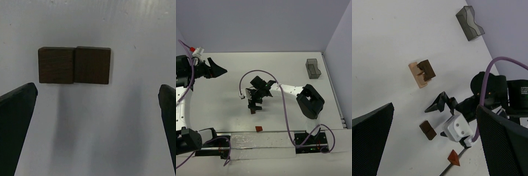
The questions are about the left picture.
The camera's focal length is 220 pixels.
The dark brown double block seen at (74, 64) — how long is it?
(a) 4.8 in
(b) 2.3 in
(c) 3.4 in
(b) 2.3 in
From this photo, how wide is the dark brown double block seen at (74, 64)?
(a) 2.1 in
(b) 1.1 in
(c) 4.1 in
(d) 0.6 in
(b) 1.1 in
